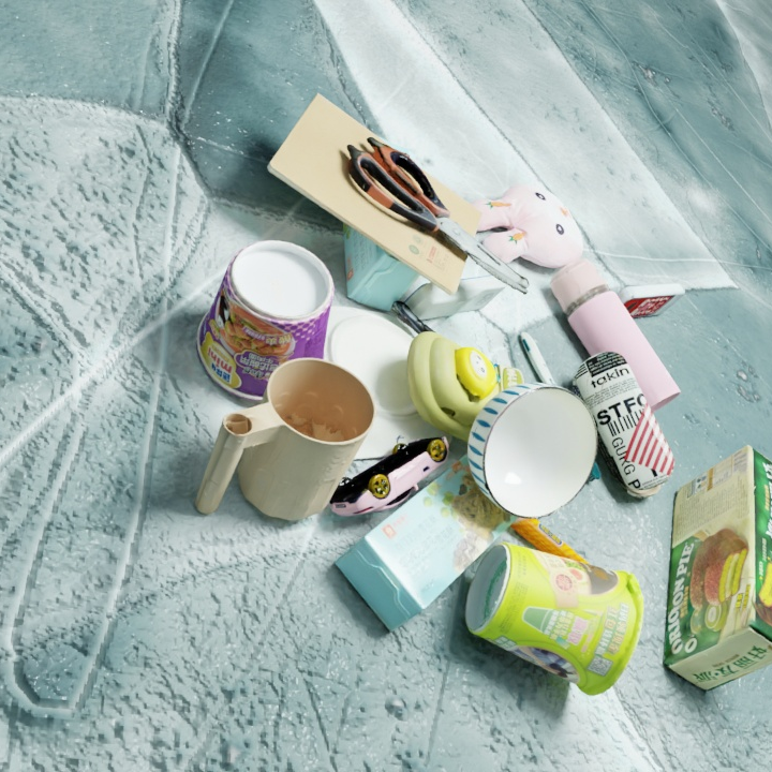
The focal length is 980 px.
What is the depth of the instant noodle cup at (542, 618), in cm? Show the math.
Edges: (466, 596), (638, 640)
Real size across the view ≈ 15.1 cm
Apparent size = √((638 − 466)² + (640 − 596)²) = 178 px
Depth = focal length × real size / apparent size = 980 × 15.1 / 178 = 83.1 cm
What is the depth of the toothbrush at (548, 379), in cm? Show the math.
Edges: (521, 332), (596, 480)
Real size across the view ≈ 18.0 cm
Apparent size = √((596 − 521)² + (480 − 332)²) = 166 px
Depth = focal length × real size / apparent size = 980 × 18.0 / 166 = 106.3 cm
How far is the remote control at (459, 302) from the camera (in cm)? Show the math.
Edges: (405, 301), (505, 288)
Real size across the view ≈ 10.6 cm
Apparent size = √((505 − 405)² + (301 − 288)²) = 101 px
Depth = focal length × real size / apparent size = 980 × 10.6 / 101 = 102.9 cm
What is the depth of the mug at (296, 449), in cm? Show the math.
Edges: (196, 509), (361, 382)
Real size across the view ≈ 15.8 cm
Apparent size = √((361 − 196)² + (509 − 382)²) = 208 px
Depth = focal length × real size / apparent size = 980 × 15.8 / 208 = 74.4 cm
